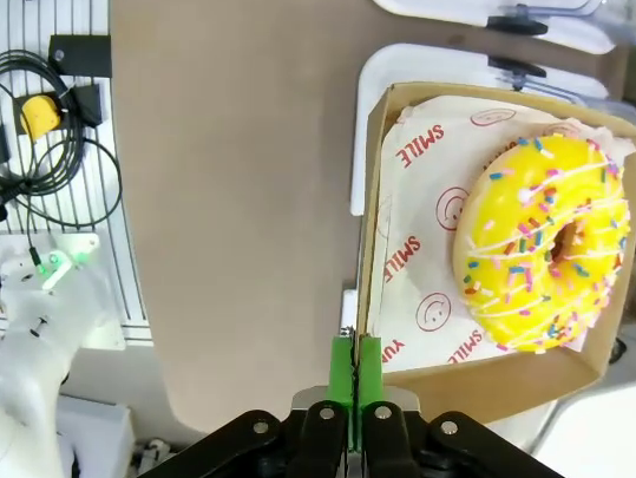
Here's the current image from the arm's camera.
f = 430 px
How far into the scene is the surface at column 185, row 433, counting from the camera?
A: 501.9 cm
B: 799.8 cm
C: 197.6 cm
D: 314.9 cm
=> C
Camera distance of the surface at column 330, row 79?
A: 97.1 cm
B: 27.4 cm
C: 41.8 cm
D: 63.7 cm
=> C
Find the difference in distance from the camera, the surface at column 169, row 333 versus the surface at column 126, row 146.
A: 4.2 cm
B: 7.0 cm
C: 11.5 cm
=> C
Could you estimate how far the surface at column 210, row 467 is from the camera?
A: 3.9 cm
B: 8.6 cm
=> B
How long would a straight line from the surface at column 210, row 467 to the surface at column 185, row 433 be?
A: 107.3 cm
B: 221.2 cm
C: 74.8 cm
D: 154.1 cm
=> B
From the camera, how far is the surface at column 4, row 380?
A: 42.8 cm
B: 22.5 cm
=> A
I'd like the distance from the camera to the surface at column 148, row 251.
A: 49.1 cm
B: 73.4 cm
C: 109.9 cm
D: 164.3 cm
=> A
